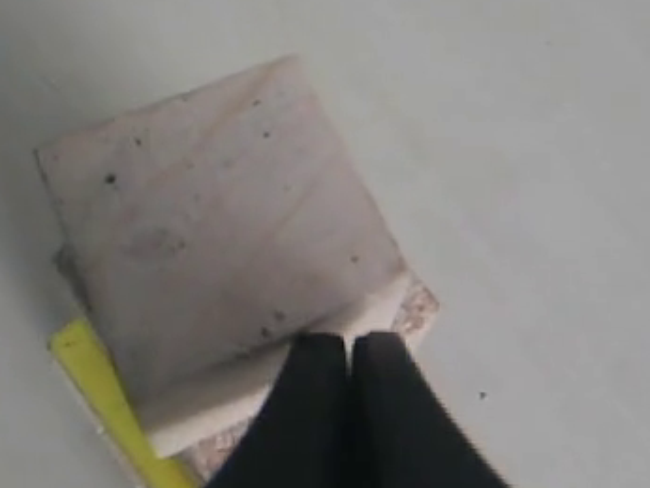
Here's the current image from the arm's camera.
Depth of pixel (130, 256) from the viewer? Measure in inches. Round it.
About 5 in from the camera.
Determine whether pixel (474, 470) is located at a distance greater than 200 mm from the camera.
no
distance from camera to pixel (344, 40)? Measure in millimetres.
Around 409 mm.
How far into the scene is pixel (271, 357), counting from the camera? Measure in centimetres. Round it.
12 cm from the camera.
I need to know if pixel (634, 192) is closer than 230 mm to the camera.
no
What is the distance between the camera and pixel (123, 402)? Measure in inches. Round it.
8 in, roughly.
